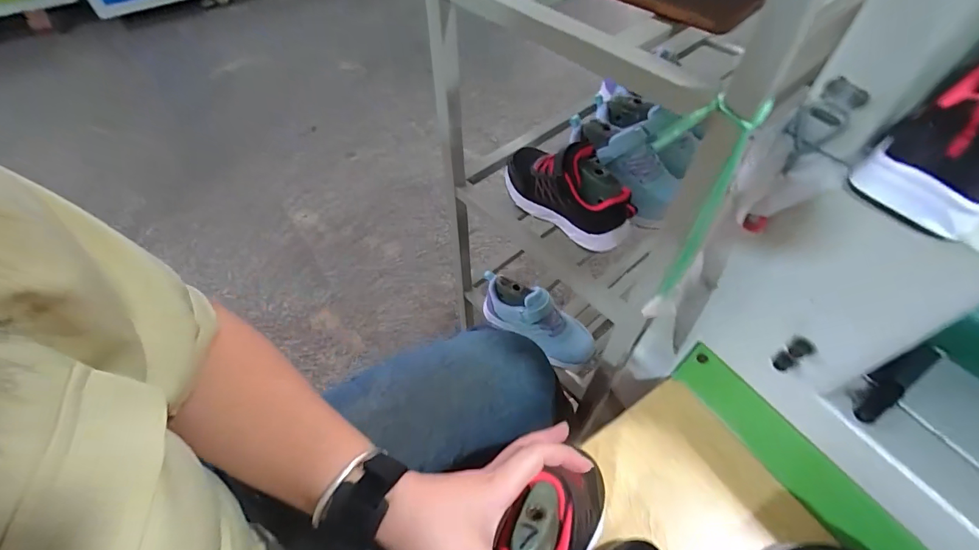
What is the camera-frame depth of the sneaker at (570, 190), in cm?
48.5
